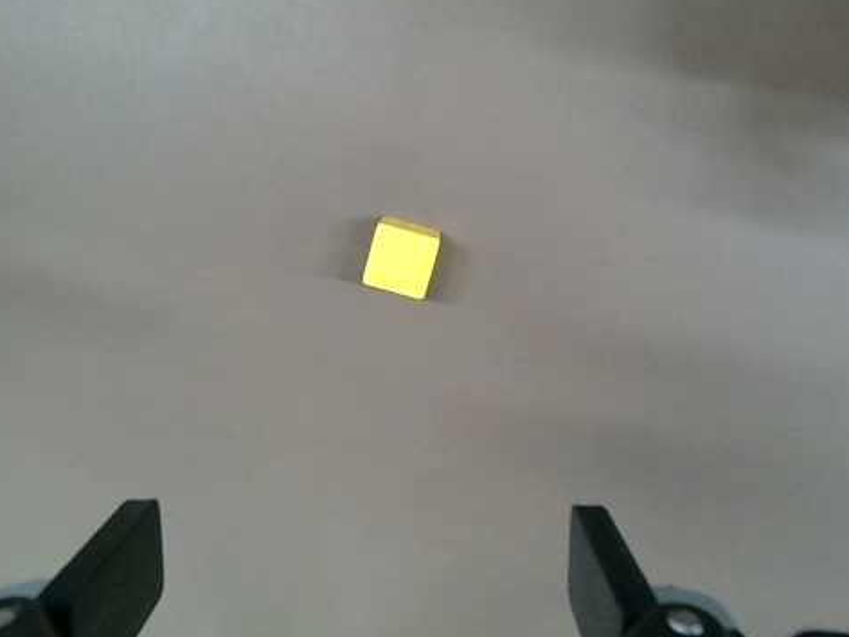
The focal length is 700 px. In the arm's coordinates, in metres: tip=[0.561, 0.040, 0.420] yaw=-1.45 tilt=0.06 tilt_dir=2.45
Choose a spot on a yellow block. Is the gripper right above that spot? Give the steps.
Yellow block: at (403, 249)
Spot straight below the gripper: (422, 268)
Error right in the picture ~ -0.013 m
Error up in the picture ~ 0.015 m
Picture right, in the arm's axes = (cos(yaw), sin(yaw)) = (cos(-1.45), sin(-1.45)) = (0.121, -0.993)
Picture up, in the arm's axes = (-sin(yaw), cos(yaw)) = (0.993, 0.121)
Move = error right * picture right + error up * picture up = -0.013 * (0.121, -0.993) + 0.015 * (0.993, 0.121) = (0.013, 0.015) m
New position = tip + move = (0.561, 0.040) + (0.013, 0.015) = (0.574, 0.055) m
Distance to move = sqrt(0.013**2 + 0.015**2) = 0.01985 m
Lined up (within 0.02 m)? 0.01985 < 0.02, so yes
